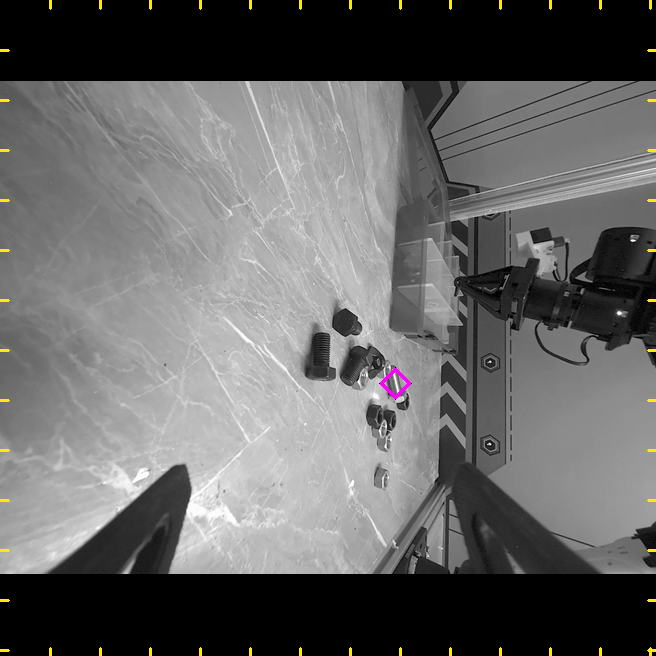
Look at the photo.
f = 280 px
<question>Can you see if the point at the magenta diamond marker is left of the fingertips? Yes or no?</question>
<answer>no</answer>
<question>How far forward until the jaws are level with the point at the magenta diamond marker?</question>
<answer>around 26.2cm</answer>
